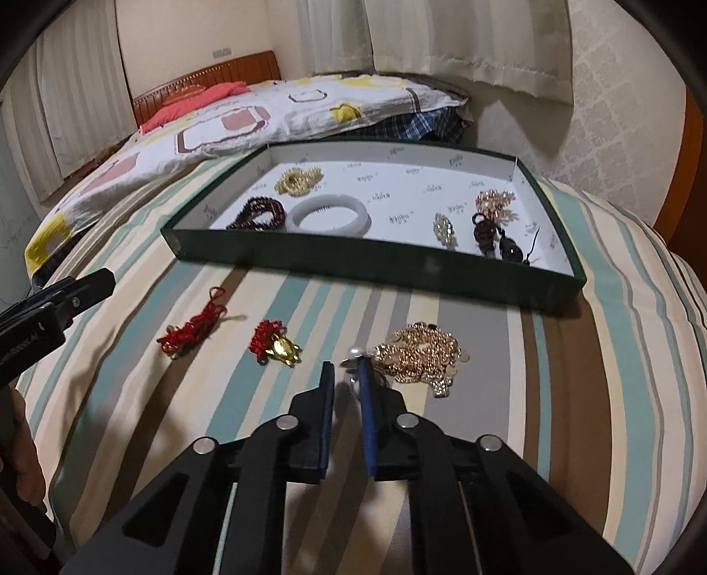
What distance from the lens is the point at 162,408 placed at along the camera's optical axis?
127 mm

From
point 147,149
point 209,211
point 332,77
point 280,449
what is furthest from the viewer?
point 332,77

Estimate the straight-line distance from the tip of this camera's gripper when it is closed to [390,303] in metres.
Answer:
0.06

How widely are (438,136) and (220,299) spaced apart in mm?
830

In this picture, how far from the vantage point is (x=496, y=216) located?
0.21m

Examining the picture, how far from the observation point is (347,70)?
92.5 centimetres

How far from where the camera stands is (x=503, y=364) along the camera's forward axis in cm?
12.9

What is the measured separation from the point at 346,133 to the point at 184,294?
25.54 inches

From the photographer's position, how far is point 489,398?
11.8 centimetres

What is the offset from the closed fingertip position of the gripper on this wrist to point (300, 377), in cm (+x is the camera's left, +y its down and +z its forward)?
(2.5, 0.2, 0.9)

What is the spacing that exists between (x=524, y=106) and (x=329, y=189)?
0.76m

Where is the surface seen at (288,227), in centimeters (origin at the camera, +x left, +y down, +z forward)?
(4.7, -6.3, 21.5)

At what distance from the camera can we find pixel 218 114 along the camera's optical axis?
0.61 m

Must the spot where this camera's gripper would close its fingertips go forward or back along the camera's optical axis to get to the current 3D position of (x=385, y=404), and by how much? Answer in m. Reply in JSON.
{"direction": "back", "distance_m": 0.043}

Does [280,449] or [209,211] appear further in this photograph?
[209,211]

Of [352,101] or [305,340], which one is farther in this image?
[352,101]

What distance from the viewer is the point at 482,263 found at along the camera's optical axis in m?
0.13

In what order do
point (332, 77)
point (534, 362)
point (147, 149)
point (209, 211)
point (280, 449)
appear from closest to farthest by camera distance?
1. point (280, 449)
2. point (534, 362)
3. point (209, 211)
4. point (147, 149)
5. point (332, 77)

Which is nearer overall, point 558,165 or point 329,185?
point 329,185

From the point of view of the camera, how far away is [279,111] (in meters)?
0.59

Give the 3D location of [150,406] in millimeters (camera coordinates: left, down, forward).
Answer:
(122, 64, 128)

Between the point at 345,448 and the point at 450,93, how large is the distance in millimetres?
1017

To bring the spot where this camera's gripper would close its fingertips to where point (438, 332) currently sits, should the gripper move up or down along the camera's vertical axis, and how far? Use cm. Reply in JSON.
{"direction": "up", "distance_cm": 2.0}

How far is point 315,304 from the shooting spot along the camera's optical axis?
16.9cm

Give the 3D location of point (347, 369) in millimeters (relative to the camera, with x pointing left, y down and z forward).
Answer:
(-2, 34, 138)

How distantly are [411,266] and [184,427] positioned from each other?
0.16 m

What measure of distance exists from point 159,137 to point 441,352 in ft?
3.21
